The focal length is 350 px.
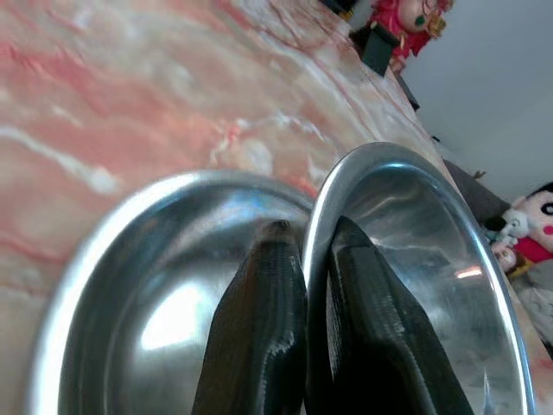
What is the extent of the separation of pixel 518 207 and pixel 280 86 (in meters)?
1.154

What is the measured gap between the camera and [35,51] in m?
0.205

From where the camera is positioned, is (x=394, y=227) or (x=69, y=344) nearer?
(x=69, y=344)

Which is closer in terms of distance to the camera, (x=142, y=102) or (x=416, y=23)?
(x=142, y=102)

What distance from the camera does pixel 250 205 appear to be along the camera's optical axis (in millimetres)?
222

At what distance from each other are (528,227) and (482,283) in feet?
4.045

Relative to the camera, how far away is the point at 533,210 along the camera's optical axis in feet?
3.768

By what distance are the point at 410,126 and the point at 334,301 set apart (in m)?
0.599

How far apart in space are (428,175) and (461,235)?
3.7 centimetres

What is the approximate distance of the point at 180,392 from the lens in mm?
136

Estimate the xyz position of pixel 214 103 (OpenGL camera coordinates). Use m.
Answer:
(-0.051, 0.086, -0.283)

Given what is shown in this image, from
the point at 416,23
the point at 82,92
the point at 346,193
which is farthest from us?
the point at 416,23

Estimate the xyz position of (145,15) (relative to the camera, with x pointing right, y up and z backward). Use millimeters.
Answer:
(-114, 167, -299)

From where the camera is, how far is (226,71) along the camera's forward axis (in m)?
0.326

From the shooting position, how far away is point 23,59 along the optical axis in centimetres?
19.6

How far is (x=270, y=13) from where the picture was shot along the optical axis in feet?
1.674

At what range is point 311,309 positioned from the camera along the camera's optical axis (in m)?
0.075

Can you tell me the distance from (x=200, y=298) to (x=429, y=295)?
4.15 inches

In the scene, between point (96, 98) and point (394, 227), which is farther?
point (96, 98)

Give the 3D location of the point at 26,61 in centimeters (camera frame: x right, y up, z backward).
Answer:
(-14.1, 8.4, -19.6)

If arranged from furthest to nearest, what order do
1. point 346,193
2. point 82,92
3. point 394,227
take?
point 82,92 > point 394,227 > point 346,193

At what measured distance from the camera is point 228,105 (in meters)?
0.291
